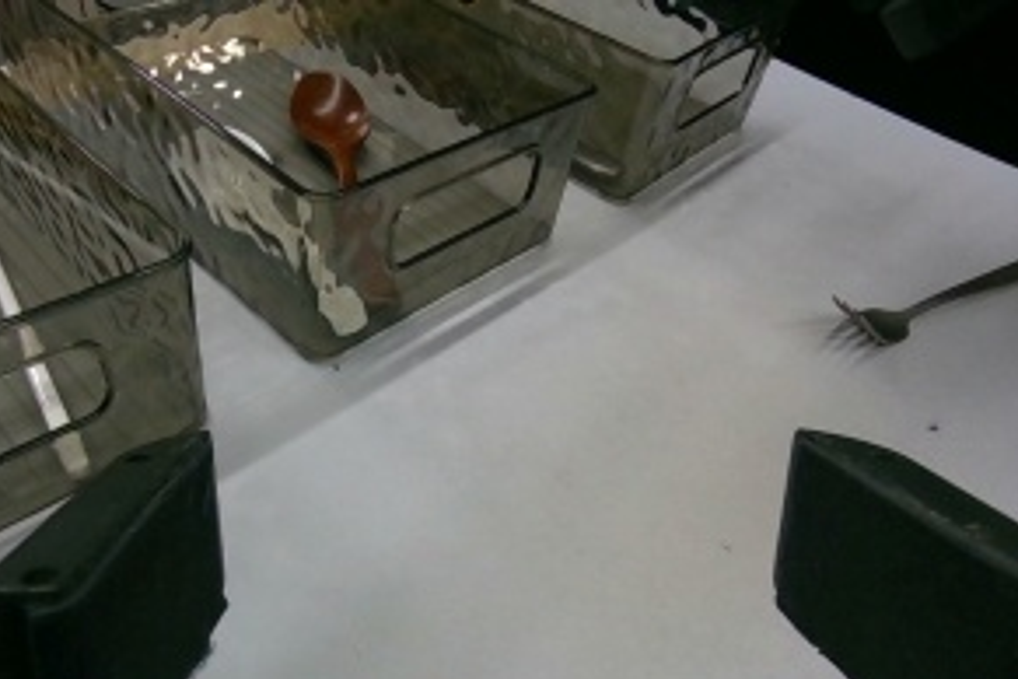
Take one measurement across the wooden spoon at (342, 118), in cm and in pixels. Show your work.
Actual size ≈ 3.2 cm
Endpoints: (311, 143), (361, 104)
Apparent size = √((361 - 311)² + (143 - 104)²) = 63 px
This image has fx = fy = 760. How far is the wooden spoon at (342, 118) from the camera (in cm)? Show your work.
Distance from the camera = focal length × actual size / apparent size = 760 × 3.2 / 63 = 38.6 cm
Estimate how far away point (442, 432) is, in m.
0.284
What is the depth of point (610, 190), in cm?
40.3
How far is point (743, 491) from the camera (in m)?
0.283
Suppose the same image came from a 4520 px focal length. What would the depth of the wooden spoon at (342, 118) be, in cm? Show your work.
Distance from the camera = focal length × actual size / apparent size = 4520 × 3.2 / 63 = 229.6 cm
